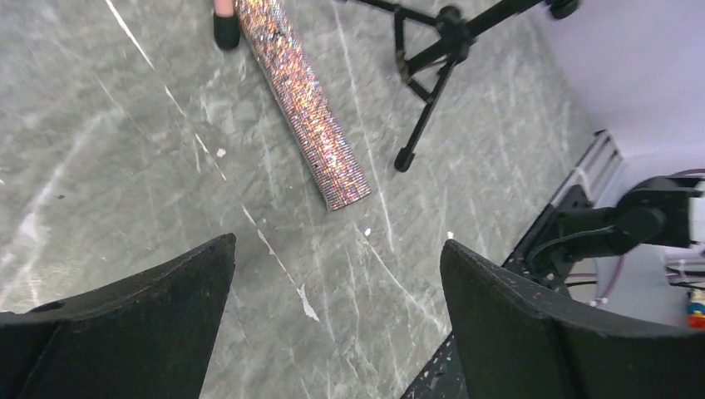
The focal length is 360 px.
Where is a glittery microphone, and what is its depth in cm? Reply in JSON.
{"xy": [268, 31], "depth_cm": 27.3}
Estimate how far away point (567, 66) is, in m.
0.622
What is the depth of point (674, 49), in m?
0.538
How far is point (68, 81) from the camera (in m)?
0.230
